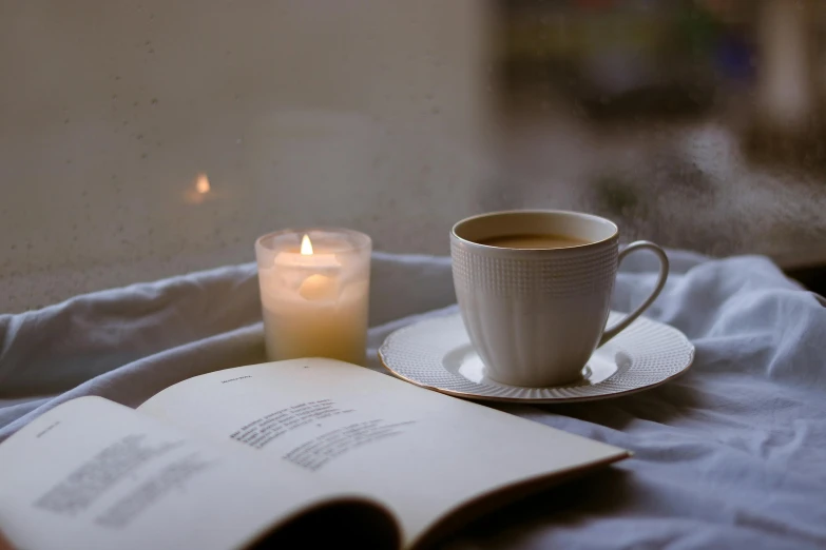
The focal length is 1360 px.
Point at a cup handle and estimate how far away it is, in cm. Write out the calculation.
Location: (650, 297)
Edge pixels: (601, 345), (657, 246)
Apparent size = √((657 - 601)² + (345 - 246)²) = 114 px
Physical size ≈ 5.9 cm
Depth = focal length · physical size / apparent size = 1360 · 5.9 / 114 = 70.4 cm
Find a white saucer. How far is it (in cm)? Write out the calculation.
Location: (600, 377)
Edge pixels: (381, 360), (689, 362)
Apparent size = √((689 - 381)² + (362 - 360)²) = 308 px
Physical size ≈ 15.7 cm
Depth = focal length · physical size / apparent size = 1360 · 15.7 / 308 = 69.3 cm
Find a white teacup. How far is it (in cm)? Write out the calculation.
Location: (539, 291)
Edge pixels: (461, 310), (666, 257)
Apparent size = √((666 - 461)² + (310 - 257)²) = 212 px
Physical size ≈ 10.3 cm
Depth = focal length · physical size / apparent size = 1360 · 10.3 / 212 = 66.1 cm
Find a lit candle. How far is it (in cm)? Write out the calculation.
Location: (314, 293)
Edge pixels: (309, 230), (320, 356)
Apparent size = √((320 - 309)² + (356 - 230)²) = 126 px
Physical size ≈ 6.6 cm
Depth = focal length · physical size / apparent size = 1360 · 6.6 / 126 = 71.2 cm
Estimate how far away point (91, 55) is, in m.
0.819
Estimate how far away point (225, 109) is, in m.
0.879
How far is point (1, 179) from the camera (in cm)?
80.3
